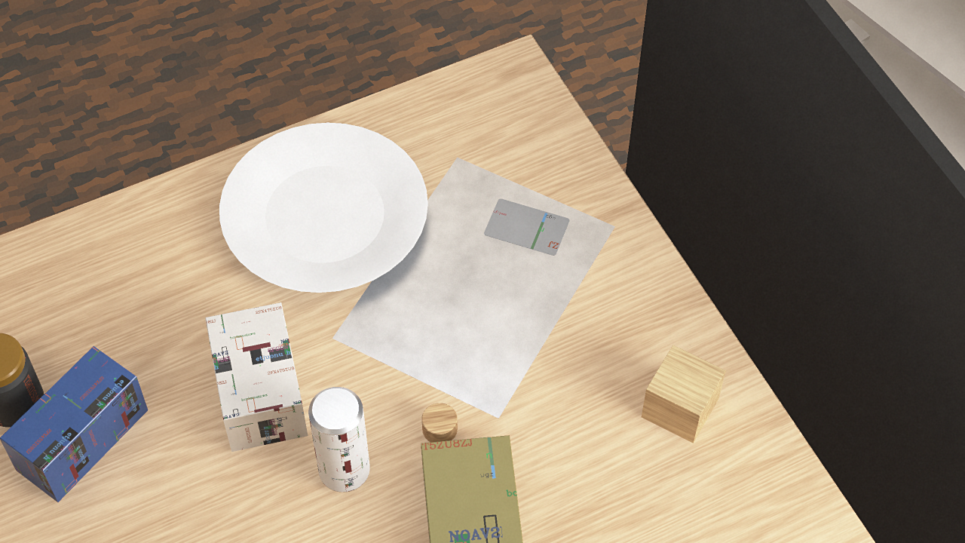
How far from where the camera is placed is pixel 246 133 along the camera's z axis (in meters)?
2.737

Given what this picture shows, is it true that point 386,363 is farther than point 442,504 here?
Yes

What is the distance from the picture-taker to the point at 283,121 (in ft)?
9.025

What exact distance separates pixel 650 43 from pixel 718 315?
1.606 feet

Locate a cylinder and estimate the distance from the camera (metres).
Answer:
(439,422), 1.736 metres

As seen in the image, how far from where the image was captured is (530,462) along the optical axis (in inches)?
68.44

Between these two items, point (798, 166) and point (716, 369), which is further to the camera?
point (798, 166)

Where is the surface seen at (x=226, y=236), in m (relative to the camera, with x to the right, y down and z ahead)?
(-0.285, -0.039, 1.867)

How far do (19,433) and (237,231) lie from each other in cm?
34.6

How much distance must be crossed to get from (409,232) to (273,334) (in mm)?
221

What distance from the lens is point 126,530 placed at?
169.5 centimetres

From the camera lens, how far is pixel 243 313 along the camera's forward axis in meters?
1.753

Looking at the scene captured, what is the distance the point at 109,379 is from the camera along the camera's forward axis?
5.597 ft

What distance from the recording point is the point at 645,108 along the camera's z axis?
2.282 metres

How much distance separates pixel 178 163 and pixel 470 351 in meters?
1.044

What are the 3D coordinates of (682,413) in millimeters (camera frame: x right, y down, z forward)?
(205, 146, 1716)

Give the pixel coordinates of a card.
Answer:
[526, 227]

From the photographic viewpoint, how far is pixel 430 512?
5.467 ft

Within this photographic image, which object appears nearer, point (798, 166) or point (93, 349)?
point (93, 349)
